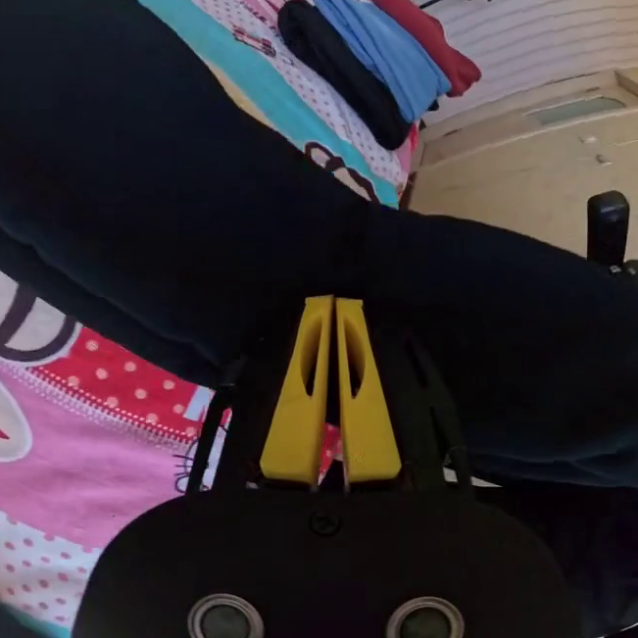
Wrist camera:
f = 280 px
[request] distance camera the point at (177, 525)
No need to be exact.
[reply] 5 cm
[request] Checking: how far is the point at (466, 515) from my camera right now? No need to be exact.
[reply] 4 cm
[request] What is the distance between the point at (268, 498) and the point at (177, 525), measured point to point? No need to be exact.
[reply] 2 cm
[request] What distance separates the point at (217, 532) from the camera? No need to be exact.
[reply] 5 cm
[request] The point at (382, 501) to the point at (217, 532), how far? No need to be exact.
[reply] 3 cm
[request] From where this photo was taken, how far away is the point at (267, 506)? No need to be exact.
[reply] 5 cm
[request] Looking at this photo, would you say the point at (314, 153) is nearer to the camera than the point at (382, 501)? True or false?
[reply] false
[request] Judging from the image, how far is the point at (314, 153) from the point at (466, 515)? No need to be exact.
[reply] 34 cm
